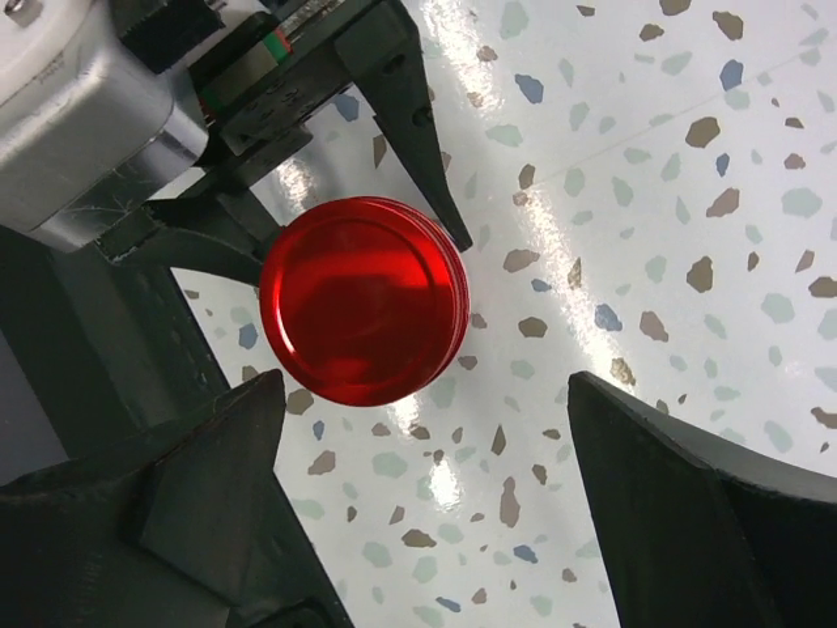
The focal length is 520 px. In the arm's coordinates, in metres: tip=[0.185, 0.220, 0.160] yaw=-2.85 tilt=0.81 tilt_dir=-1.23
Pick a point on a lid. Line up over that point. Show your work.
Lid: at (364, 301)
Spot straight below the gripper: (424, 382)
Gap right in the image ≈ -0.018 m
Gap up in the image ≈ 0.024 m
Image right, in the arm's axes = (cos(yaw), sin(yaw)) = (cos(-2.85), sin(-2.85)) = (-0.958, -0.287)
Image up, in the arm's axes = (-sin(yaw), cos(yaw)) = (0.287, -0.958)
Move = gap right · image right + gap up · image up = -0.018 · (-0.958, -0.287) + 0.024 · (0.287, -0.958) = (0.024, -0.018) m
Goal = tip + move = (0.185, 0.220) + (0.024, -0.018) = (0.209, 0.202) m
Distance to move = √(0.024² + (-0.018)²) = 0.030 m
Lined up to begin with (within 0.02 m)? 0.030 ≥ 0.02, so no
